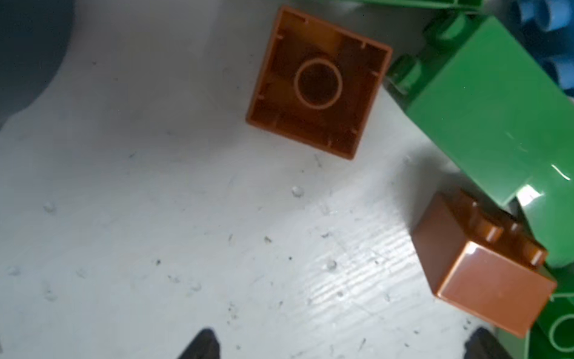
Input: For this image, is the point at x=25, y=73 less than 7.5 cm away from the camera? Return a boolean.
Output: false
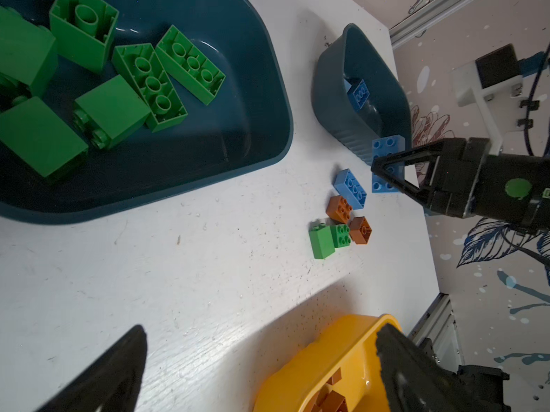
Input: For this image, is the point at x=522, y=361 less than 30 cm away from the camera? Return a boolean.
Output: false
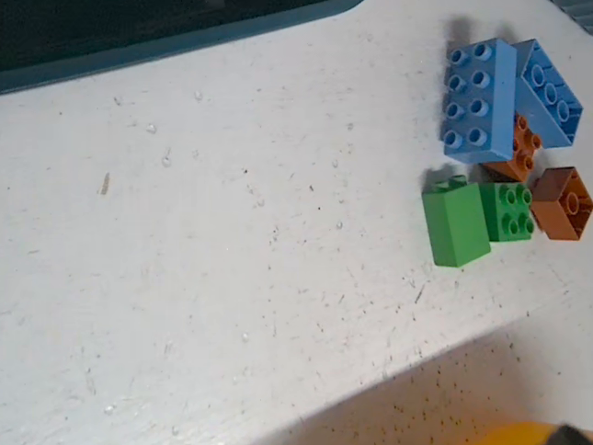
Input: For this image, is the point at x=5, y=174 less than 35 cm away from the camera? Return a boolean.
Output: true
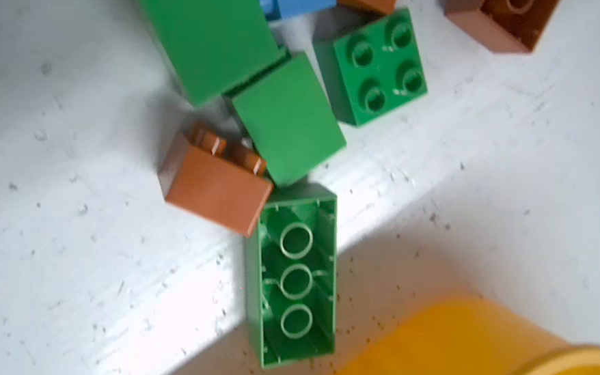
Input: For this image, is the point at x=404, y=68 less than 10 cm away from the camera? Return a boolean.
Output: false
